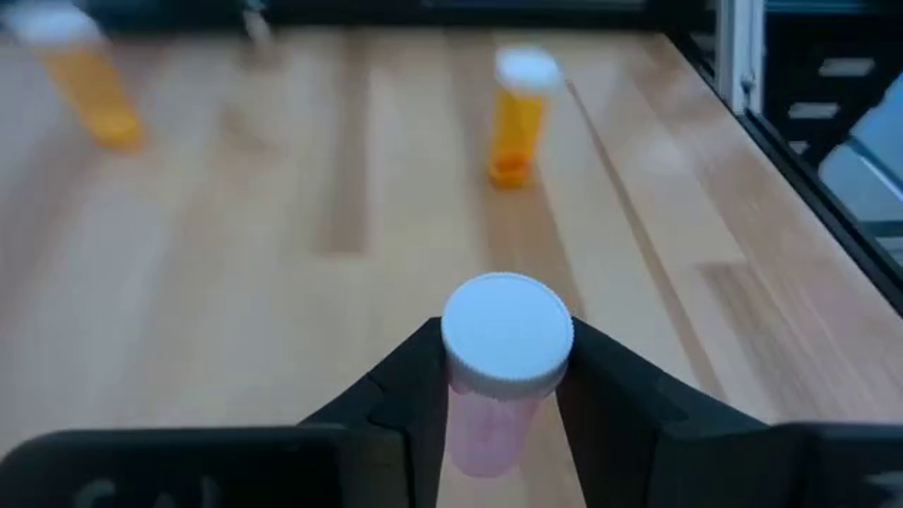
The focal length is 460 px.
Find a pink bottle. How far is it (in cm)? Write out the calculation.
Position in the image: (505, 316)
Edges: (450, 374), (562, 374)
Apparent span = 562 - 450 = 112 px
Actual span ≈ 2.1 cm
Depth = focal length * actual span / apparent span = 460 * 2.1 / 112 = 8.6 cm
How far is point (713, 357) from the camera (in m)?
0.178
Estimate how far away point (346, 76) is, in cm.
29.0
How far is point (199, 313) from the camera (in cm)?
17.4
